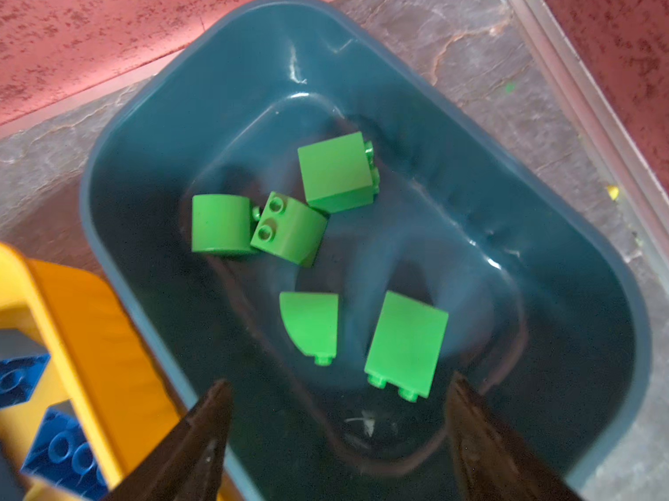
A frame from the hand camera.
If the arm must stay on the far side of the green lego near [291, 224] from the green studded plastic brick near [403, 355], which side of the green lego near [291, 224] should it be on, right or left?
Answer: left
If the image were rotated by 180 degrees, would the green lego near [291, 224] lie to the right or left of the green studded plastic brick near [403, 355]?
Answer: right
Looking from the bottom of the picture upward, is the green studded plastic brick near [403, 355] seen earlier than the green lego near [291, 224]?
Answer: yes
